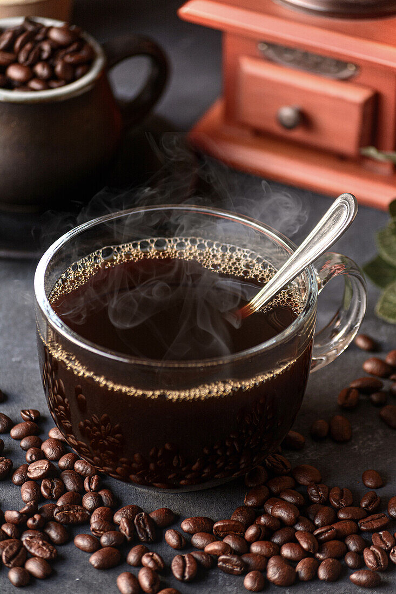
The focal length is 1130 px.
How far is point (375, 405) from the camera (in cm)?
43.9
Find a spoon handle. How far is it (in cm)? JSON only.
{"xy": [308, 249], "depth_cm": 38.2}
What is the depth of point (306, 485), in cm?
40.5
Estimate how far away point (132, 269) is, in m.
0.407
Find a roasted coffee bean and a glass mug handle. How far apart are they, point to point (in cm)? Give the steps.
Roasted coffee bean: at (71, 514), depth ~ 38.8 cm
Glass mug handle: at (347, 309), depth ~ 41.6 cm
Difference in the image plane ~ 12.1 cm
Depth difference = 41.6 - 38.8 = 2.8 cm
Distance = sqrt(difference in the image plane**2 + depth difference**2) = sqrt(12.1**2 + 2.8**2) = 12.4 cm
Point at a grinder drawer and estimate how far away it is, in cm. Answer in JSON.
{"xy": [304, 107], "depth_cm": 53.6}
